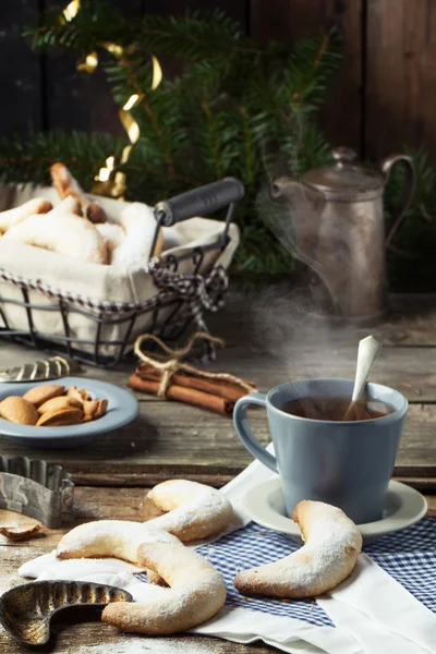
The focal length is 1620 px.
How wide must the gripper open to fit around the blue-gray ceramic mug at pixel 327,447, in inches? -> 4.7
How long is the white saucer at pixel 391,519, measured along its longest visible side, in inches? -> 5.3
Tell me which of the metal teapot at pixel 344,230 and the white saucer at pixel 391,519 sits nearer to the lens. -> white saucer
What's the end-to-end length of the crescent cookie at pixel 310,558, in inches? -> 3.3
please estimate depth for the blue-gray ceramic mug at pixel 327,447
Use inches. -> 44.8
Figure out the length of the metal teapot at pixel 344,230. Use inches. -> 7.2
